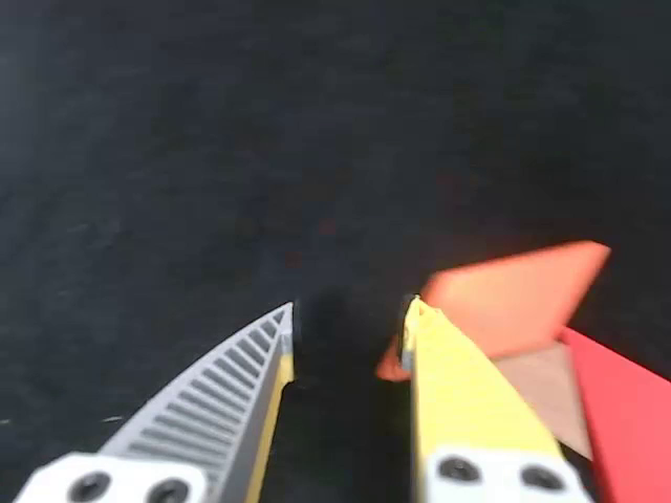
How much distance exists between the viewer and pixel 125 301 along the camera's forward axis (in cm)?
13.0

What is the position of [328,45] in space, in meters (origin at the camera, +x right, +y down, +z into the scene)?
(0.001, -0.057, 0.136)

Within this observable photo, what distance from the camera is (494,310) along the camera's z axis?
0.133 meters

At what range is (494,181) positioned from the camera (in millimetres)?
142

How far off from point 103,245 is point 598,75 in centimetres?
15.3

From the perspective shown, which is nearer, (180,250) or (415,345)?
(415,345)

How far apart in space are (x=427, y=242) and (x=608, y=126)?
6.8cm

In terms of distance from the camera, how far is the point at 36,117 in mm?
127

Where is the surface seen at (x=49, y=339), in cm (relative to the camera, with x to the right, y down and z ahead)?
(-7.3, 2.5, 12.8)

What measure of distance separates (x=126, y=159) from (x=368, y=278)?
7.4 centimetres

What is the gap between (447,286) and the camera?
13.1 centimetres

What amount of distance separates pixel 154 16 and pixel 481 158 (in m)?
0.100

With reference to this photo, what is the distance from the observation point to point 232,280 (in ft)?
0.436

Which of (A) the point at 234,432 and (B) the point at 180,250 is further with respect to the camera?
(B) the point at 180,250

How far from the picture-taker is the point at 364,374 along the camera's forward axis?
137 millimetres

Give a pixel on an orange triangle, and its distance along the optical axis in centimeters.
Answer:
[514,293], 13.4 centimeters

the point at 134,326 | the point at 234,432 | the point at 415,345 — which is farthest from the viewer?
the point at 134,326

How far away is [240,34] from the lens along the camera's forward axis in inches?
5.23
